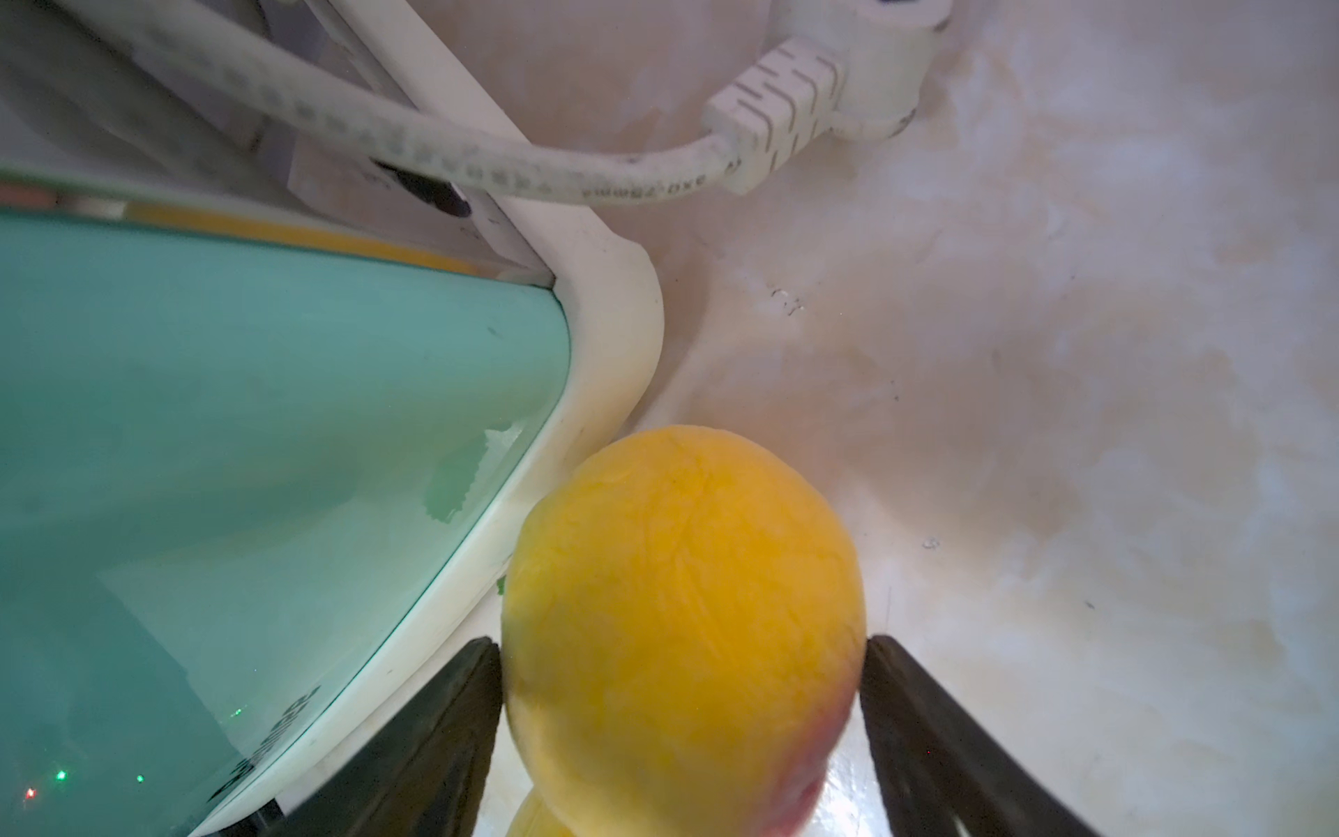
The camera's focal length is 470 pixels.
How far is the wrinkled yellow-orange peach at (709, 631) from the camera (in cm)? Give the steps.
True size ≈ 6.6 cm
Opposite edges: (502, 631), (865, 631)
Size in the image = 865 - 502 = 363 px
Depth = focal length · true size / size in the image = 470 · 6.6 / 363 = 8.5 cm
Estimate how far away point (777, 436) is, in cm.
12.8
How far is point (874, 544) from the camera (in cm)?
12.3
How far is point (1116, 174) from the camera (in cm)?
9.9
